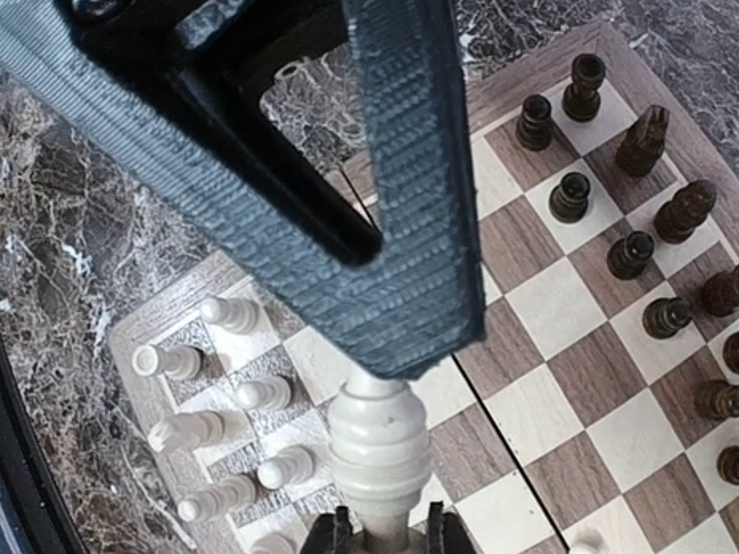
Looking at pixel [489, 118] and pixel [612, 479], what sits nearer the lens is pixel [612, 479].
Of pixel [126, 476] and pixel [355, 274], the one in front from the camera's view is pixel [355, 274].
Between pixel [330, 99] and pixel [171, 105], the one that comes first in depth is pixel [171, 105].
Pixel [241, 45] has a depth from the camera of 8.9cm.
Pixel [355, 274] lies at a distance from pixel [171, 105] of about 3.3cm.
